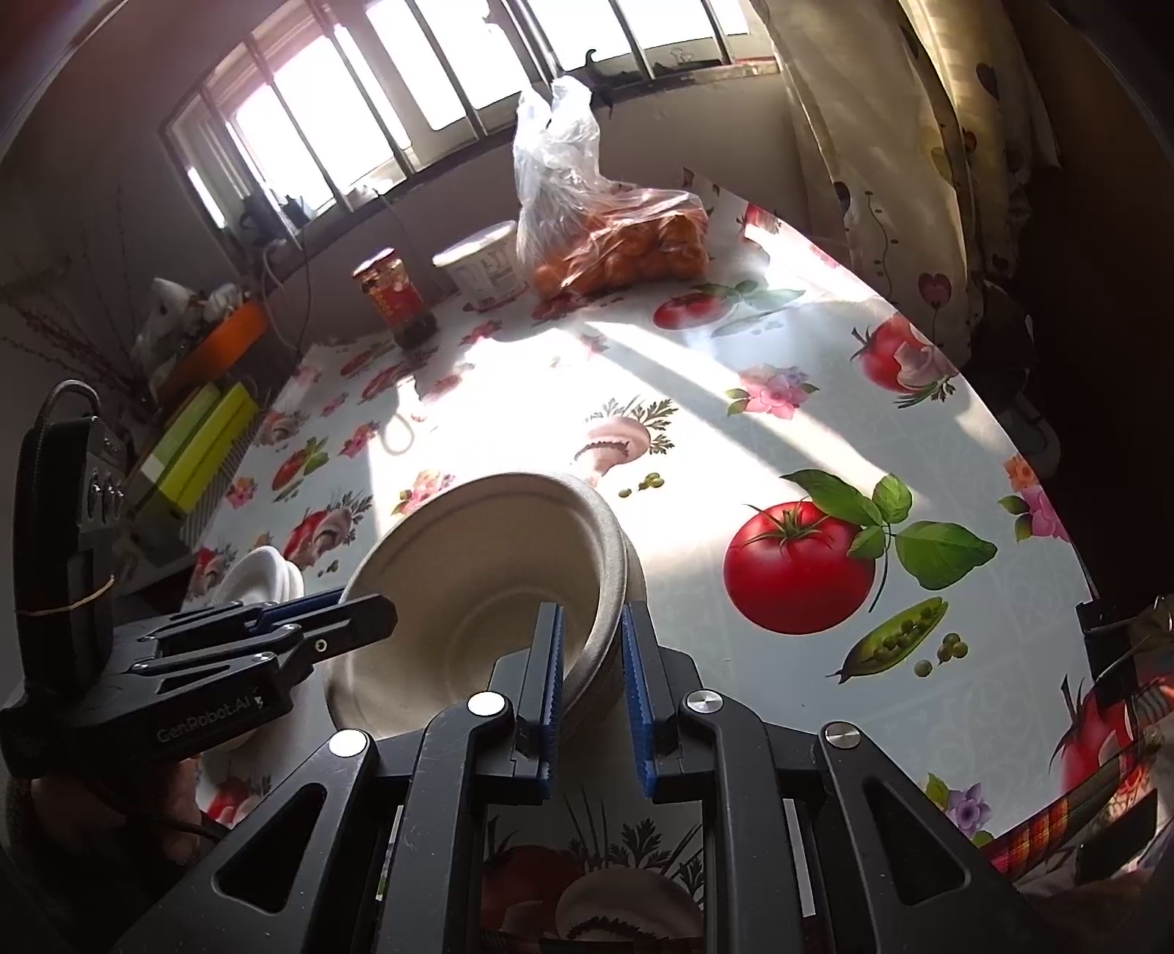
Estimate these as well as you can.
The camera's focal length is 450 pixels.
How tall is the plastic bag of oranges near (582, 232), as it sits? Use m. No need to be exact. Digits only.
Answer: 0.20
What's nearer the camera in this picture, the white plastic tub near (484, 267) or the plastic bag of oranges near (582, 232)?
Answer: plastic bag of oranges
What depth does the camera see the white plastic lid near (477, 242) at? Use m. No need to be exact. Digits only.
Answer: 0.49
